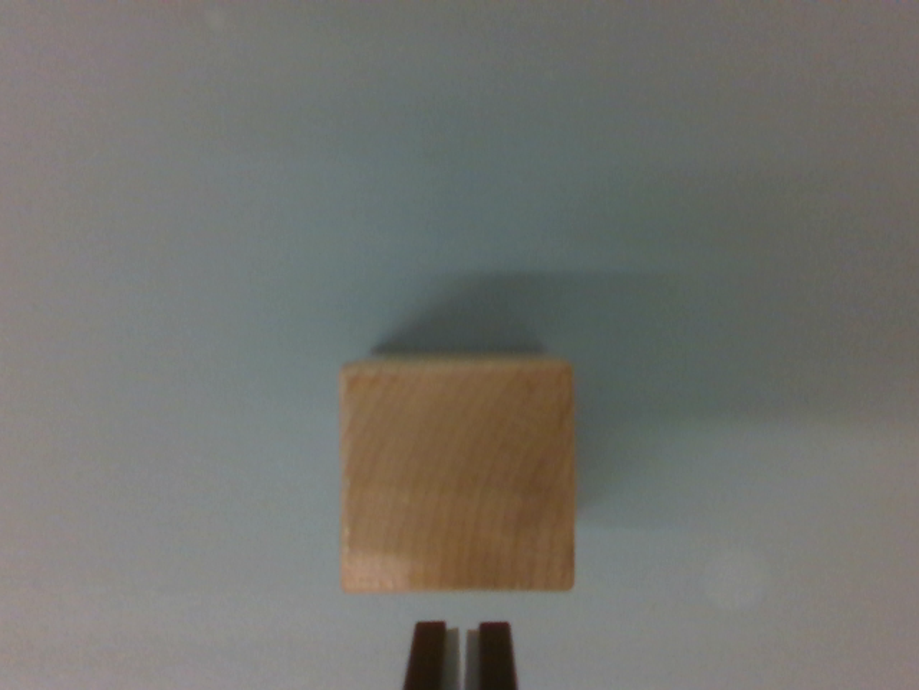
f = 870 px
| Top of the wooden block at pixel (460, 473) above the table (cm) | 4 |
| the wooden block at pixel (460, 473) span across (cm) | 4 |
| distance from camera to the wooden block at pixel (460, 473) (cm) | 16 |
